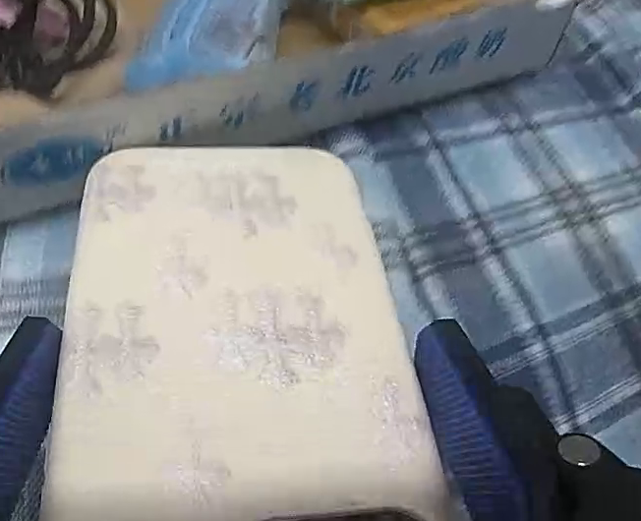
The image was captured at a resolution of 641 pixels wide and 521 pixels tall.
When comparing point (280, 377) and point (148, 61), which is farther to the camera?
point (148, 61)

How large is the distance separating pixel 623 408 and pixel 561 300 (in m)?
0.038

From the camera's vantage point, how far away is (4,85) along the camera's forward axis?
0.532ft

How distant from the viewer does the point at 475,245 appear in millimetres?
181

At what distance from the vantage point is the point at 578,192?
19.8 centimetres

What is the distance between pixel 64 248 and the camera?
162mm

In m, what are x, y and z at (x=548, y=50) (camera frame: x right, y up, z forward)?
(0.092, 0.079, 0.217)

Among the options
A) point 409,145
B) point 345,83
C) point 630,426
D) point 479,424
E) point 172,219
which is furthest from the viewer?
point 409,145

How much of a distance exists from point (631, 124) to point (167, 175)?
18.8 centimetres

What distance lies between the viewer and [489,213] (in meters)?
0.188

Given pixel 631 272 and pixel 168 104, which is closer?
pixel 168 104

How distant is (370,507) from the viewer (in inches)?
3.81

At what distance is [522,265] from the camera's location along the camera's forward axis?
0.178m

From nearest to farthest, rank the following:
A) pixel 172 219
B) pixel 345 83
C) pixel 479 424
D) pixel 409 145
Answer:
pixel 479 424, pixel 172 219, pixel 345 83, pixel 409 145

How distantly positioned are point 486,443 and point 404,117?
0.141 metres

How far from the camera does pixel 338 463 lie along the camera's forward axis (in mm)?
101

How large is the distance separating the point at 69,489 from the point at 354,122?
0.487 ft

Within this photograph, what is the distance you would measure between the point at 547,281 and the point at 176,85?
4.79 inches

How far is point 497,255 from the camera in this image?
179mm

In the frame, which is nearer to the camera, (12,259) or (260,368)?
(260,368)

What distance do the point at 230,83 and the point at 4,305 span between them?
0.087 meters

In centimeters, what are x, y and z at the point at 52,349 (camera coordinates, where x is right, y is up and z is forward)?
(-5.0, -1.8, 10.7)

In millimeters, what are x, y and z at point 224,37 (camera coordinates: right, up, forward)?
(-28, 67, 172)
